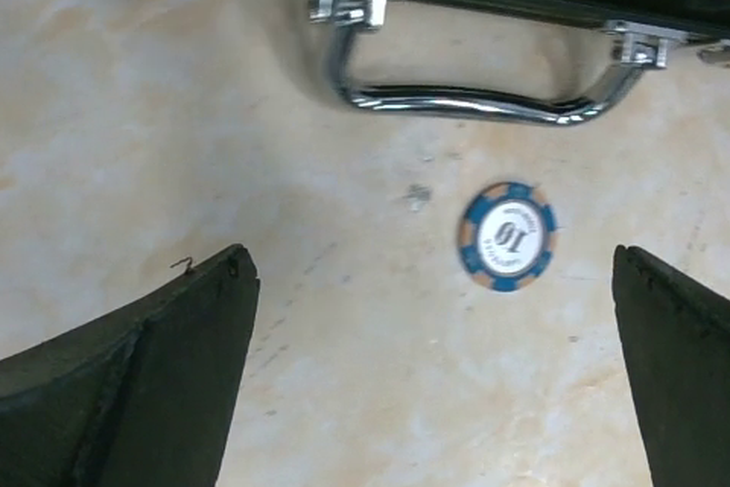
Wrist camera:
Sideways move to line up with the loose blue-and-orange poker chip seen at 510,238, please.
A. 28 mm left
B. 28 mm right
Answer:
B.
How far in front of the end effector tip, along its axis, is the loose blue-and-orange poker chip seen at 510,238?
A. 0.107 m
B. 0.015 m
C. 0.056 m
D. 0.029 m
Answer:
C.
